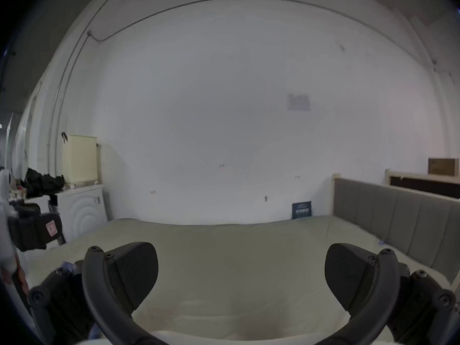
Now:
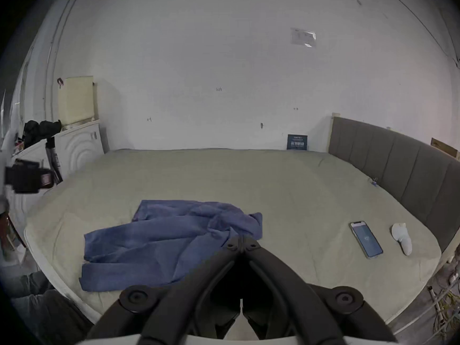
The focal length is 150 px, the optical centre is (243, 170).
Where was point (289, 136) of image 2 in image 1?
[294, 204]
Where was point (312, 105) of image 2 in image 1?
[312, 170]
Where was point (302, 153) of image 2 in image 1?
[309, 220]
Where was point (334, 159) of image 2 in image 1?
[341, 223]
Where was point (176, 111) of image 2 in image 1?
[180, 187]
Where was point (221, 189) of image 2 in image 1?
[235, 279]
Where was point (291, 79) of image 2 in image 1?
[290, 149]
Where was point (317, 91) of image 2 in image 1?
[316, 155]
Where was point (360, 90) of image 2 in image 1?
[355, 143]
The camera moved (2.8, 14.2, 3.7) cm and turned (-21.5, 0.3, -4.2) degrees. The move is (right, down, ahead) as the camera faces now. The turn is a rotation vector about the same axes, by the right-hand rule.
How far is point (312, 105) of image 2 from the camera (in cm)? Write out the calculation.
In image 1: (312, 170)
Lens distortion: too large to triangulate
Estimated depth ≈ 108.8 cm
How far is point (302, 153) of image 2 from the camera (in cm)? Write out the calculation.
In image 1: (309, 220)
Lens distortion: too large to triangulate
Estimated depth ≈ 108.3 cm
